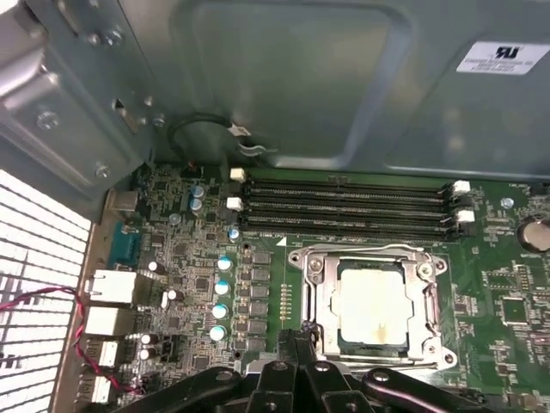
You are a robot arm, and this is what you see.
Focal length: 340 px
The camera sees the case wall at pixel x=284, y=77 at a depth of 16.0 centimetres.
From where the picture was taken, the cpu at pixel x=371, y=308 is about 20.5 centimetres away.
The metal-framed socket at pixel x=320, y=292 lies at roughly 21.0 centimetres from the camera.
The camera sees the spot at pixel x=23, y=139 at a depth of 12.3 centimetres.
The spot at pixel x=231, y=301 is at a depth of 21.3 centimetres.
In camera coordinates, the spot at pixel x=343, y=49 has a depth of 14.0 centimetres.
